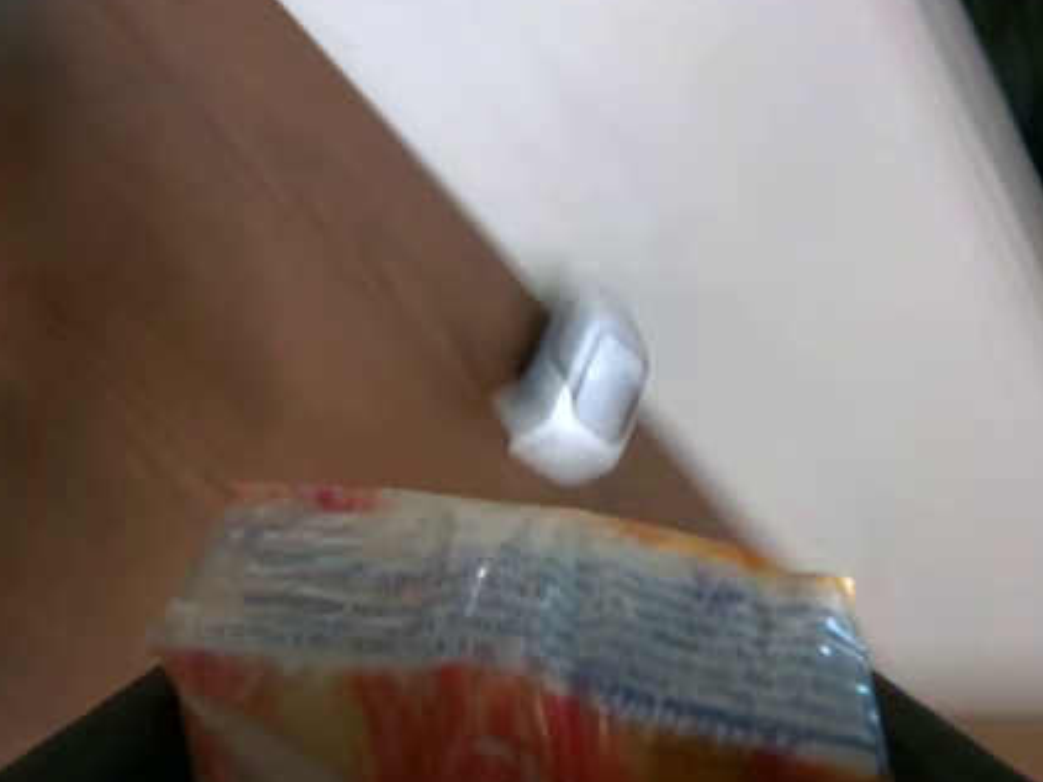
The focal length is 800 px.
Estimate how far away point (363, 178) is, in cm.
61.4
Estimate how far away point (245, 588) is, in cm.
7.2
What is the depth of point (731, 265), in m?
0.646
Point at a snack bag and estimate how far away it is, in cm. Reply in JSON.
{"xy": [464, 664], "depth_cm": 6.5}
